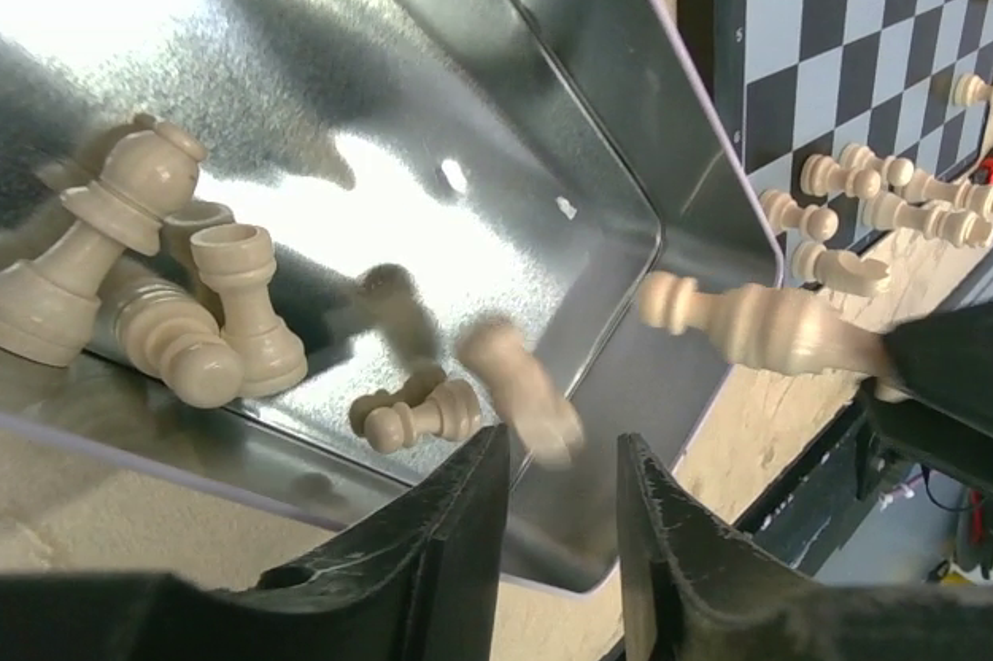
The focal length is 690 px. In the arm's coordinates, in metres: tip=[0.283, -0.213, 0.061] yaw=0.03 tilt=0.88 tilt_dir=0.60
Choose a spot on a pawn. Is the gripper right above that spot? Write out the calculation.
Pawn: at (445, 417)
Where the gripper would land: (426, 363)
Error right in the picture ≈ -0.001 m
Error up in the picture ≈ -0.011 m
Picture right, in the arm's axes = (cos(yaw), sin(yaw)) = (cos(0.03), sin(0.03)) = (1.000, 0.030)
Picture up, in the arm's axes = (-sin(yaw), cos(yaw)) = (-0.030, 1.000)
Move = error right × picture right + error up × picture up = -0.001 × (1.000, 0.030) + (-0.011) × (-0.030, 1.000) = (-0.001, -0.011) m
Goal = tip + move = (0.283, -0.213) + (-0.001, -0.011) = (0.282, -0.224) m
Distance to move = √((-0.001)² + (-0.011)²) = 0.011 m
Lined up (within 0.02 m)? 0.011 < 0.02, so yes
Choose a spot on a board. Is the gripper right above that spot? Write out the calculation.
Board: at (833, 38)
Where the gripper would land: (426, 363)
Error right in the picture ≈ 0.168 m
Error up in the picture ≈ 0.080 m
Picture right, in the arm's axes = (cos(yaw), sin(yaw)) = (cos(0.03), sin(0.03)) = (1.000, 0.030)
Picture up, in the arm's axes = (-sin(yaw), cos(yaw)) = (-0.030, 1.000)
Move = error right × picture right + error up × picture up = 0.168 × (1.000, 0.030) + 0.080 × (-0.030, 1.000) = (0.166, 0.085) m
Goal = tip + move = (0.283, -0.213) + (0.166, 0.085) = (0.449, -0.128) m
Distance to move = √(0.166² + 0.085²) = 0.186 m
Lined up (within 0.02 m)? 0.186 ≥ 0.02, so no
